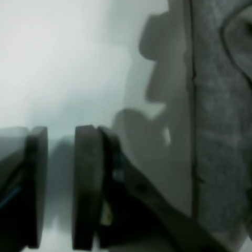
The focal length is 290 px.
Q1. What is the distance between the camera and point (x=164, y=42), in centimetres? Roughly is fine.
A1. 18 cm

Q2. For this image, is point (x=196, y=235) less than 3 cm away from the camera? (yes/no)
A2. No

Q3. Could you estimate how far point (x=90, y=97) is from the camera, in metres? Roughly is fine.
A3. 0.16 m

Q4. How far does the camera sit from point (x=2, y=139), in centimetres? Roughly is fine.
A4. 13 cm

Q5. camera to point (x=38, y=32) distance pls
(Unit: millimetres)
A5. 135 mm

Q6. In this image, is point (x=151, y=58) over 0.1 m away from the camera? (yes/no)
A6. Yes

